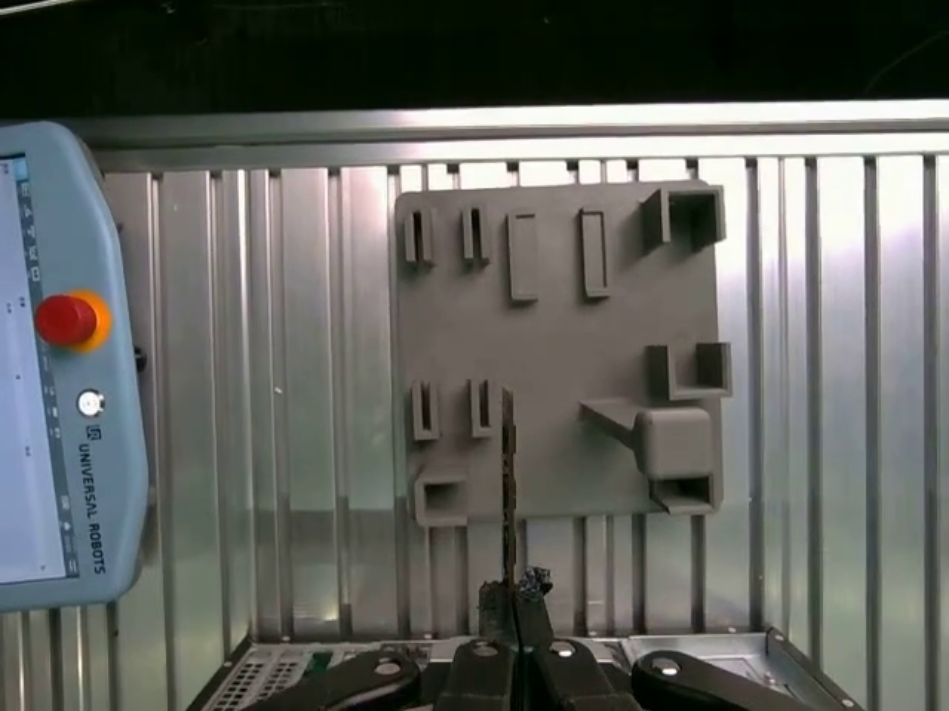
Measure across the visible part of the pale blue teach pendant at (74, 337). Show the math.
Physical size ≈ 28.7 cm
Edges: (74, 134), (74, 605)
Apparent size = 605 - 134 = 471 px
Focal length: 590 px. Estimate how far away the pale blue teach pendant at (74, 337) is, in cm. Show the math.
Depth = focal length · physical size / apparent size = 590 · 28.7 / 471 = 36.0 cm
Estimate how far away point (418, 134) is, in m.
0.391
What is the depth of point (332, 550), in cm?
39.3
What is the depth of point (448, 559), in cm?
39.3
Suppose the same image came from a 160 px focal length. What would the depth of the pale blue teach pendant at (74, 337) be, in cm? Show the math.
Depth = focal length · physical size / apparent size = 160 · 28.7 / 471 = 9.7 cm
